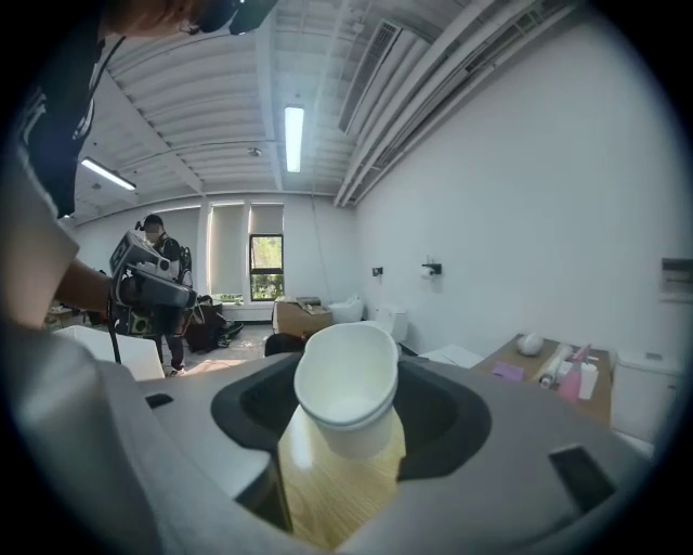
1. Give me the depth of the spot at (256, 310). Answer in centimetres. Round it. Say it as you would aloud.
two hundred eighty-seven centimetres
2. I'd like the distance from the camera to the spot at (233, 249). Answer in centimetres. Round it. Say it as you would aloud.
two hundred eighty-four centimetres
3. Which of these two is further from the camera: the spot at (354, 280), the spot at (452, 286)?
the spot at (354, 280)
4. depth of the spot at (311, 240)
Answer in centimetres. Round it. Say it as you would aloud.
three hundred seventeen centimetres
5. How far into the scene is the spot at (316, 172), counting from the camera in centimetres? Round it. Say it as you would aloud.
two hundred fifty-eight centimetres
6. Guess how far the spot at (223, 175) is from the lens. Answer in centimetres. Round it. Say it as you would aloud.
two hundred twenty-three centimetres
